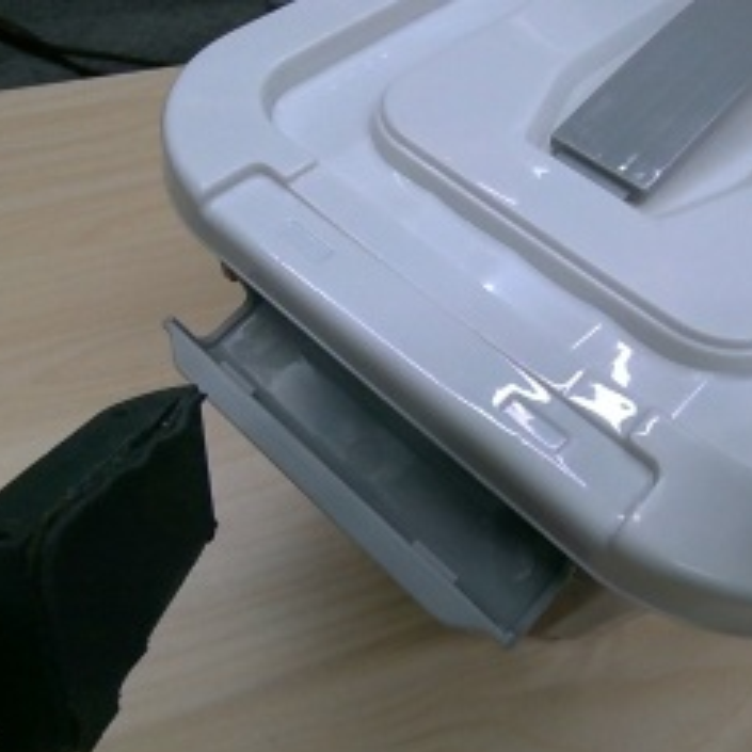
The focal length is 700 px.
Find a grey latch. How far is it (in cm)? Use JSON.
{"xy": [382, 481], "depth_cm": 13.0}
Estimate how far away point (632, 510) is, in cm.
10.1
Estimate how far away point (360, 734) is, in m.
0.202
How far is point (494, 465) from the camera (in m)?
0.108
